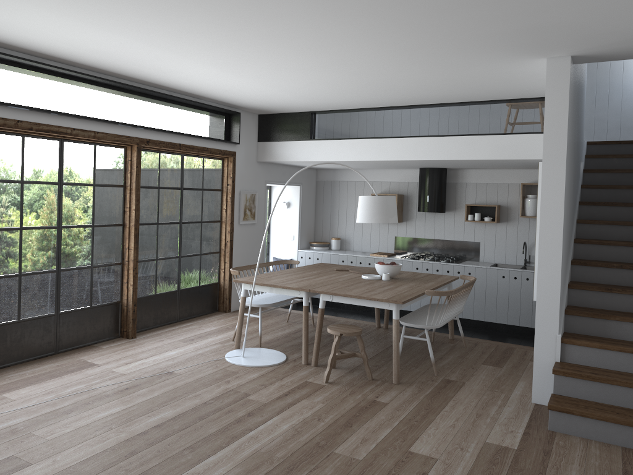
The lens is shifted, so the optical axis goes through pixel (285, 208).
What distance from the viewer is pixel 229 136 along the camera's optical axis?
768cm

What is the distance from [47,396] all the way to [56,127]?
7.99 feet

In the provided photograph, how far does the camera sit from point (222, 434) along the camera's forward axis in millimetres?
3748

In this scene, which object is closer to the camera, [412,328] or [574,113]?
[574,113]

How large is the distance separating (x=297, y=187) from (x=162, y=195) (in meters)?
3.13

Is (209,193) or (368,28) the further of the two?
(209,193)

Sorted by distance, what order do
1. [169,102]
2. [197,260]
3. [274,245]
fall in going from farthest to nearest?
[274,245] → [197,260] → [169,102]

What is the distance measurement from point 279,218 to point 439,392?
17.0 feet

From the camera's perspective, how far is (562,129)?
14.5ft

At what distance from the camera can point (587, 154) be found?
6.75m

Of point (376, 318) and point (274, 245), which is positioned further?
point (274, 245)

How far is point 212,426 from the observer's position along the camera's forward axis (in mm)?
3874

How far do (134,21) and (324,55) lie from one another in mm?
1590

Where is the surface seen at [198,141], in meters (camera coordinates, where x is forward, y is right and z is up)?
(6.96, -1.10, 0.84)

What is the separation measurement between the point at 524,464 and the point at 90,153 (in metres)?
4.75

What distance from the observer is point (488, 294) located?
7.67m

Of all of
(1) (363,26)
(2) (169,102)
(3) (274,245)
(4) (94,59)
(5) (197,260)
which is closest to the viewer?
(1) (363,26)

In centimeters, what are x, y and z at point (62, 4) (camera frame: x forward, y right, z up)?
(354, -144, 132)

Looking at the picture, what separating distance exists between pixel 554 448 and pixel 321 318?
226cm

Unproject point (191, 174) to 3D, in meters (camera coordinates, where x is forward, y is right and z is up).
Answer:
(7.08, -1.22, 0.44)

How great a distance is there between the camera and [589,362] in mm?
4335

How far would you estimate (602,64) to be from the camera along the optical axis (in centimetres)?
745

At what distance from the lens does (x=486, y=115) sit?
6.49 m
